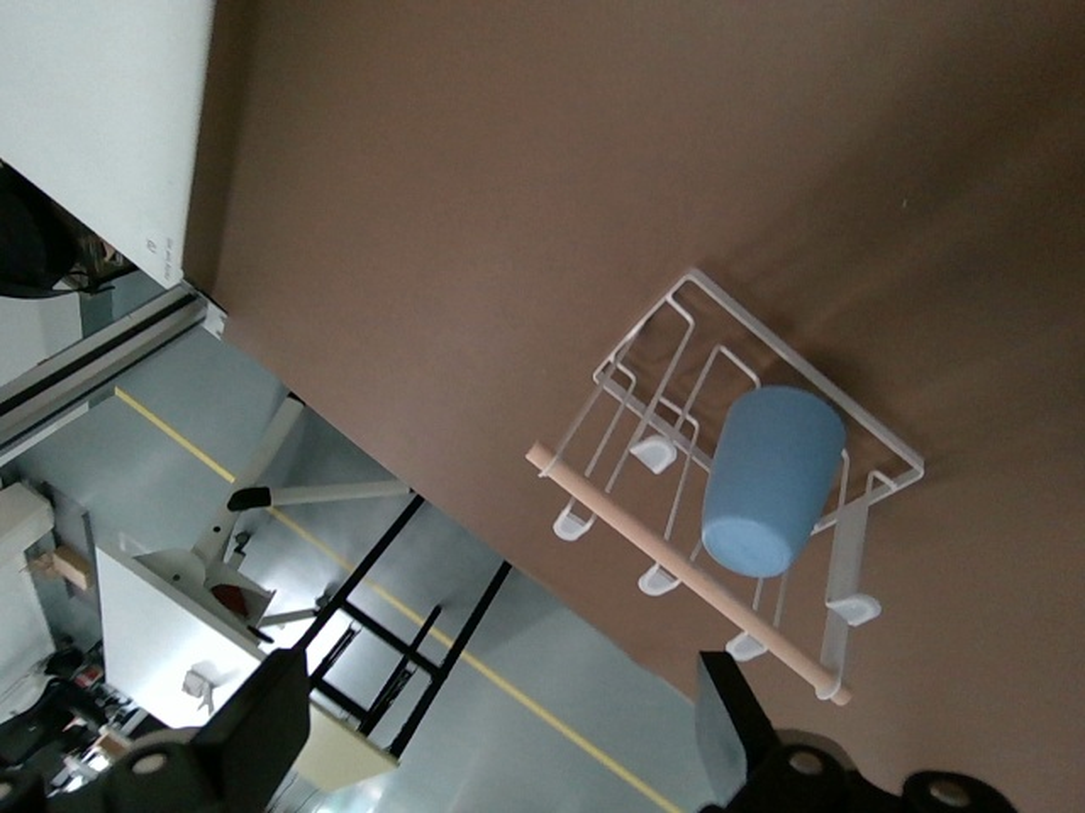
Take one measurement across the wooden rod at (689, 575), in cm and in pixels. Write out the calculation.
Physical size ≈ 25.2 cm
Edge pixels: (531, 449), (847, 702)
Apparent size = √((847 - 531)² + (702 - 449)²) = 405 px
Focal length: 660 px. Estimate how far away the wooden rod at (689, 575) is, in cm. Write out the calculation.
Depth = focal length × physical size / apparent size = 660 × 25.2 / 405 = 41.1 cm
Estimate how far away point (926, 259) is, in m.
0.384
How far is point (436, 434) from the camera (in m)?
0.684
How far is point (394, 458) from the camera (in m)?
0.743
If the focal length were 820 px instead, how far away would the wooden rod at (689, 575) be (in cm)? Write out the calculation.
Depth = focal length × physical size / apparent size = 820 × 25.2 / 405 = 51.0 cm
